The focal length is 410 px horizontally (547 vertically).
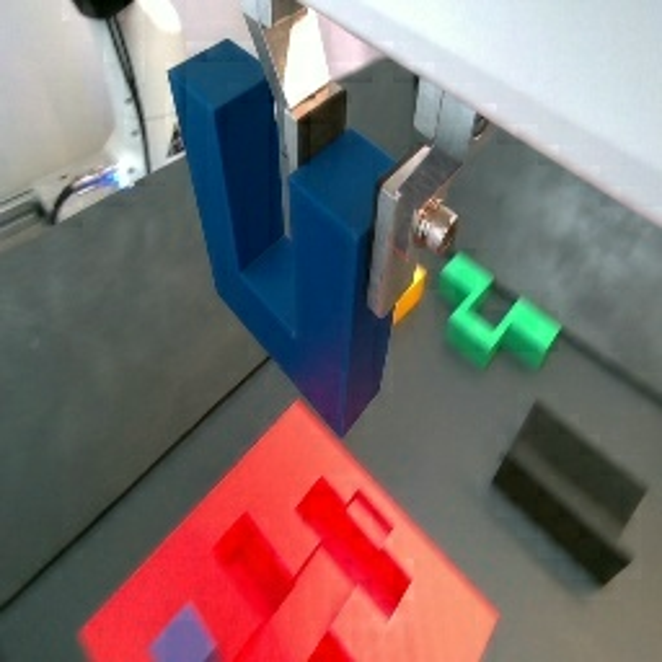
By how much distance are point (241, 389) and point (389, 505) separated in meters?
0.22

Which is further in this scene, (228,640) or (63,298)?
(63,298)

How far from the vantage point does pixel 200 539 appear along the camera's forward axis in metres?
0.34

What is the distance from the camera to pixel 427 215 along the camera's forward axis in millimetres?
113

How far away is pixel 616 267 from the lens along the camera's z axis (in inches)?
21.31

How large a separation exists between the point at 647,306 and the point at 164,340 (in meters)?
0.60

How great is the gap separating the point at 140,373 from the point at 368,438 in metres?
0.26

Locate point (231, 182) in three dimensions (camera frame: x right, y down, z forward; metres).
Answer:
(-0.039, -0.049, 0.174)

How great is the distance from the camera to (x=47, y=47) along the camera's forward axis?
2.409ft

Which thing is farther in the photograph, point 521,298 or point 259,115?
point 521,298

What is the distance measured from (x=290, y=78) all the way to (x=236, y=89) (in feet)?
0.14

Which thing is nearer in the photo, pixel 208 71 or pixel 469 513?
pixel 208 71

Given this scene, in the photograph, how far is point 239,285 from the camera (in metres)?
0.21

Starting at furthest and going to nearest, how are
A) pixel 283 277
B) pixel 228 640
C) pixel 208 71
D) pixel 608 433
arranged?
pixel 608 433 → pixel 228 640 → pixel 283 277 → pixel 208 71

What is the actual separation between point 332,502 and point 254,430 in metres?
0.13

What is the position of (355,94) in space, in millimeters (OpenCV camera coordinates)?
(49, -275, 616)

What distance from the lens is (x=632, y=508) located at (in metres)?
0.41

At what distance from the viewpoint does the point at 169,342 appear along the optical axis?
1.463 feet

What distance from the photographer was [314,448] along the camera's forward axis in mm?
395

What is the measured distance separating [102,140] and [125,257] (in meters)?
0.57

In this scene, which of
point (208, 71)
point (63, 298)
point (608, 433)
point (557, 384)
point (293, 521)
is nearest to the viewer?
point (208, 71)

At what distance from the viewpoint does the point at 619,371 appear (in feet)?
1.75

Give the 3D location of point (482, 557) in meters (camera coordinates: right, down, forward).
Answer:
(0.158, 0.167, 0.400)
